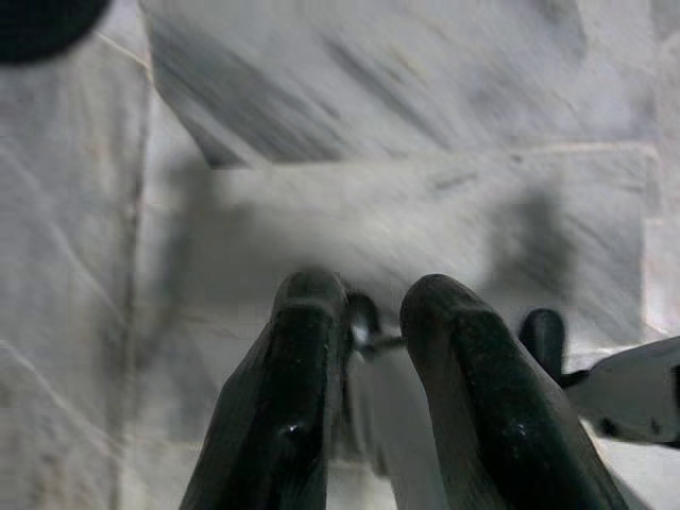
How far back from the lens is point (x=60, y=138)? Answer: Around 61.5 centimeters.
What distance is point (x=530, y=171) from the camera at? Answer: Around 66.1 centimeters.
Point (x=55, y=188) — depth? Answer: Around 61.5 centimeters.
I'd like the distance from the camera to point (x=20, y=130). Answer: Around 61.1 centimeters.
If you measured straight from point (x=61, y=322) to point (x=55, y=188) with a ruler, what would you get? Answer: Around 19.3 centimeters.
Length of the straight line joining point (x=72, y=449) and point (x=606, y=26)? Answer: Around 102.7 centimeters.
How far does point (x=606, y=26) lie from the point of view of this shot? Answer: Around 67.4 centimeters.
